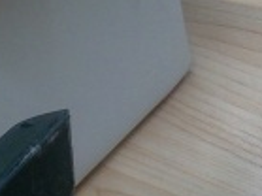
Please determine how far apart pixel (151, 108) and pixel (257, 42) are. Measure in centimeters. 7.5 centimetres
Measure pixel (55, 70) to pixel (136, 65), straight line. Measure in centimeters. 4.2 centimetres
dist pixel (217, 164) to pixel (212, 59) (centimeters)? 7.4 centimetres
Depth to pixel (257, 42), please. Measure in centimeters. 22.5 centimetres
